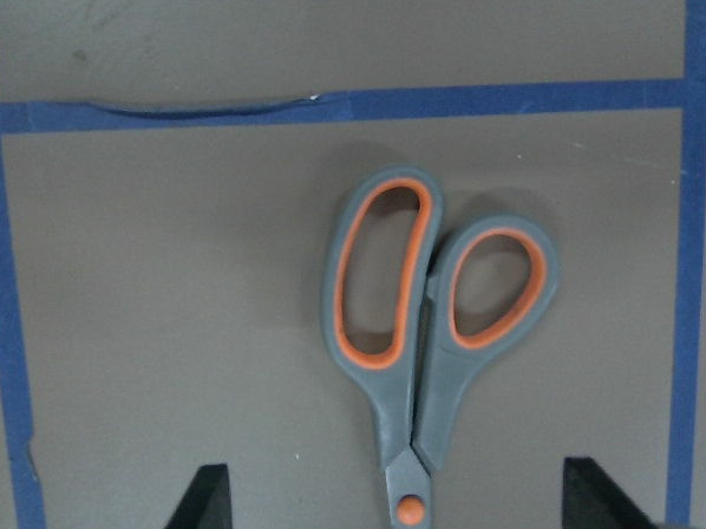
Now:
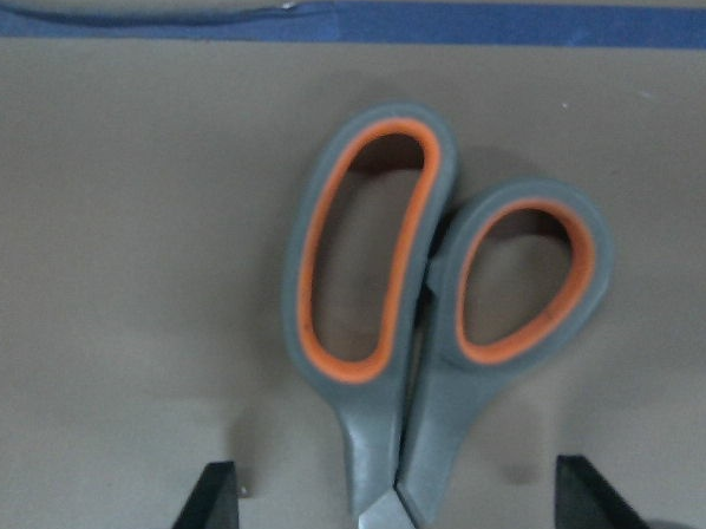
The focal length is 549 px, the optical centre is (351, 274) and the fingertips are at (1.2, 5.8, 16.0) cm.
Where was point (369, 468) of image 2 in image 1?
[391, 431]
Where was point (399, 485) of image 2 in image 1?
[414, 443]
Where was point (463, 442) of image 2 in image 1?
[459, 406]
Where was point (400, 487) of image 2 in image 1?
[415, 444]
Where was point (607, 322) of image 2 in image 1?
[559, 313]
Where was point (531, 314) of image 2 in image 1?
[504, 310]
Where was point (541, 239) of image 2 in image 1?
[508, 254]
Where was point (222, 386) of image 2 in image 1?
[276, 377]
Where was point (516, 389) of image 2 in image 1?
[496, 364]
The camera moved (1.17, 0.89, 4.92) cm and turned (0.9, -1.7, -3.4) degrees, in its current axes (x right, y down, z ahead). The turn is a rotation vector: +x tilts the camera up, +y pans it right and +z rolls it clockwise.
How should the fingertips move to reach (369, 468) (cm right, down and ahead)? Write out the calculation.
Match in image 1: (391, 431)
Lens distortion: small
Without the rotation = (391, 431) rotated by (-0.9, 1.7, 3.4) degrees = (398, 443)
Shift in x = 398 - 369 = 29 px
Pixels from centre = 398 - 351 = 47 px
Depth = (focal length * move right - pixels from centre * move ahead) / shift = (549 * 1.17 - 47 * 4.92) / 29 = (642.33 - 231.24) / 29 = 411.09 / 29 = 14.2 cm
Right of the camera = (x - centre x) * depth / focal length = (369 - 351) * 14.2 / 549 = 0.5 cm
Down from the camera = (y - centre y) * depth / focal length = (468 - 274) * 14.2 / 549 = 5.0 cm
Offset = (right, down, depth) - fingertips = (0.5, 5.0, 14.2) - (1.2, 5.8, 16.0) = (-0.7, -0.8, -1.8) cm
Between the fingers? yes
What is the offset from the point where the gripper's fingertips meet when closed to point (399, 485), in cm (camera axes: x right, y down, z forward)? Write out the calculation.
Match in image 1: (414, 443)
Lens distortion: small
Without the rotation = (414, 443) rotated by (-0.9, 1.7, 3.4) degrees = (420, 457)
Shift in y = 457 - 485 = -28 px
Pixels from centre = 457 - 274 = 183 px
Depth = (focal length * move down - pixels from centre * move ahead) / shift = (549 * 0.89 - 183 * 4.92) / (-28) = (488.61 - 900.36) / (-28) = -411.75 / (-28) = 14.7 cm
Right of the camera = (x - centre x) * depth / focal length = (399 - 351) * 14.7 / 549 = 1.3 cm
Down from the camera = (y - centre y) * depth / focal length = (485 - 274) * 14.7 / 549 = 5.6 cm
Offset = (right, down, depth) - fingertips = (1.3, 5.6, 14.7) - (1.2, 5.8, 16.0) = (0.1, -0.2, -1.3) cm
Between the fingers? yes
